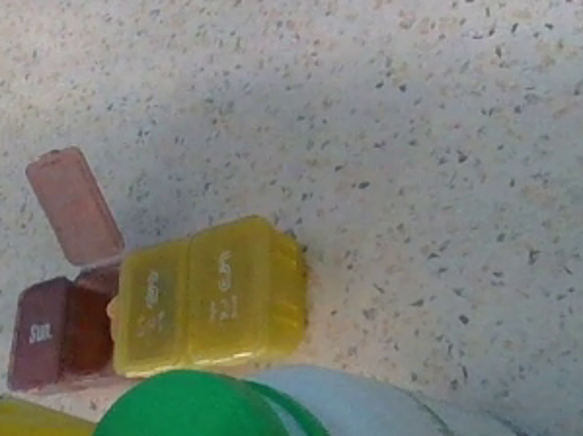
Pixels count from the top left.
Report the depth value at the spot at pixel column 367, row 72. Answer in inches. 9.5 inches
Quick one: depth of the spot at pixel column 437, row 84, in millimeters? 223 millimeters
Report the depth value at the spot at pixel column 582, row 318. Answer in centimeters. 17.8 centimeters
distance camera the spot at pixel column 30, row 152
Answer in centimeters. 34.7 centimeters
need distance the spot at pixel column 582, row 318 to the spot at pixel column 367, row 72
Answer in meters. 0.102 meters
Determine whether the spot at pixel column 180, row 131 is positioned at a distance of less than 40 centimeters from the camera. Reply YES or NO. YES
